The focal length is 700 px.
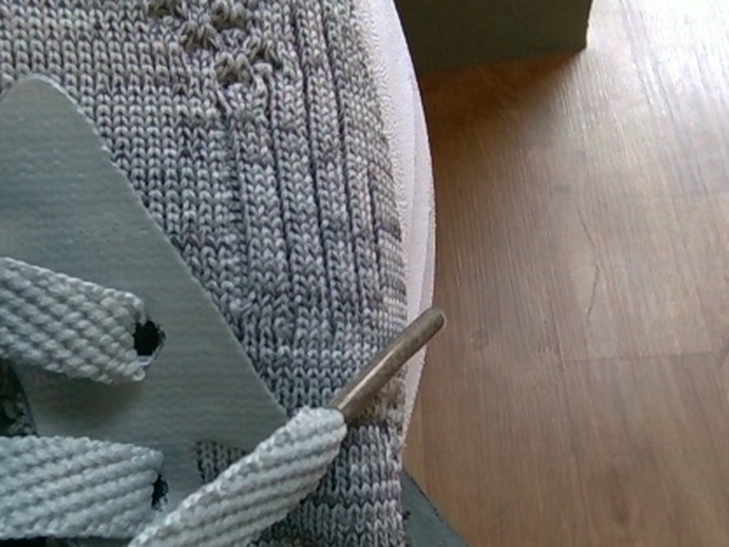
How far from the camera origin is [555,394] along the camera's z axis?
0.536m

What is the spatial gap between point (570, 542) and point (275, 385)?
0.468 metres

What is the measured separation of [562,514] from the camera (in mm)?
497

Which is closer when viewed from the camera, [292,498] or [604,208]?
[292,498]

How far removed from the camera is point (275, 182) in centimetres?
8.5

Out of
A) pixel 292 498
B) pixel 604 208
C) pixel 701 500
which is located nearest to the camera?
pixel 292 498

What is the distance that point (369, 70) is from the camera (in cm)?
9.7

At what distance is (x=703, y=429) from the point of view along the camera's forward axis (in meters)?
0.516

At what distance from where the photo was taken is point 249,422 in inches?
3.08

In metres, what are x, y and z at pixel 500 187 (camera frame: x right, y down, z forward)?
(0.115, -0.073, 0.621)

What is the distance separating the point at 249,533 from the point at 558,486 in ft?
1.574

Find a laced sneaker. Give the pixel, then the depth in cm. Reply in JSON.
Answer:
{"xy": [168, 72], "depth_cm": 8.9}

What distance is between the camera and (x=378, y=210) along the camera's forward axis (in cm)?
9.0

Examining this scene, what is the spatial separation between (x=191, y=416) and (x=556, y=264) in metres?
0.536

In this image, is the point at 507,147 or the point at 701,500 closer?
the point at 701,500

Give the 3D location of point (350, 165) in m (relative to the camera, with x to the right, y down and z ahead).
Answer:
(-0.002, -0.014, 0.090)

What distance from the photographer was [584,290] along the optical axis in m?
0.572
